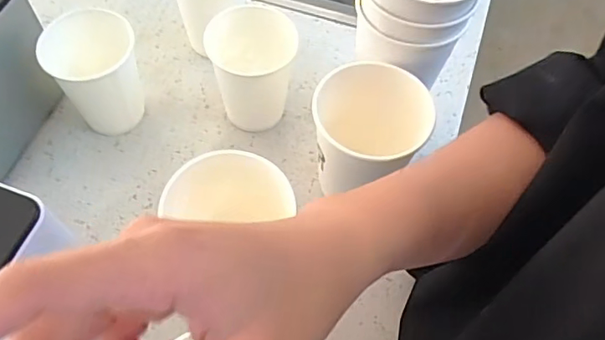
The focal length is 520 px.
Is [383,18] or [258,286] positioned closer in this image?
[258,286]

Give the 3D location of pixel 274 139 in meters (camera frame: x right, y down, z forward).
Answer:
(-0.027, -0.028, 0.493)

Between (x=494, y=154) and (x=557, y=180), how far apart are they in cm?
3.2

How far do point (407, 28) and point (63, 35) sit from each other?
0.895 feet

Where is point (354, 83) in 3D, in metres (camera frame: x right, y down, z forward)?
(0.040, -0.067, 0.408)

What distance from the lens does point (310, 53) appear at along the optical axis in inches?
21.49

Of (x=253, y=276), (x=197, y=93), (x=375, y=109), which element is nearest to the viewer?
(x=253, y=276)

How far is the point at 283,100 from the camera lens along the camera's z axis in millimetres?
509

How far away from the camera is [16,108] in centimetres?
44.2

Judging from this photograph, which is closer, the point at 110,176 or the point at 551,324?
the point at 551,324

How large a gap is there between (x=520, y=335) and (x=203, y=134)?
1.139 ft

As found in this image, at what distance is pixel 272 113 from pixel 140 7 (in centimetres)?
20.1

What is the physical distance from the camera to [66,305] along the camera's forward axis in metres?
0.133

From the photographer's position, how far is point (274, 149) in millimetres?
488

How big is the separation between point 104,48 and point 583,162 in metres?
0.353

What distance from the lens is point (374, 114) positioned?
42.3 centimetres

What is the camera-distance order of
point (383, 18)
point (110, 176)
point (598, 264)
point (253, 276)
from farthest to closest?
point (110, 176), point (383, 18), point (598, 264), point (253, 276)

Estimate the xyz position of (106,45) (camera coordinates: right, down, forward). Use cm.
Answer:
(-16.0, -10.2, 42.2)

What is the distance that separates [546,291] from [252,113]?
0.338m

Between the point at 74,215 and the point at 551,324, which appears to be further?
the point at 74,215

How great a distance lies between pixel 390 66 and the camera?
40.0 centimetres

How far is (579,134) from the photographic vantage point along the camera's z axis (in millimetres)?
246

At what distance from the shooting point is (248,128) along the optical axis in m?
0.494
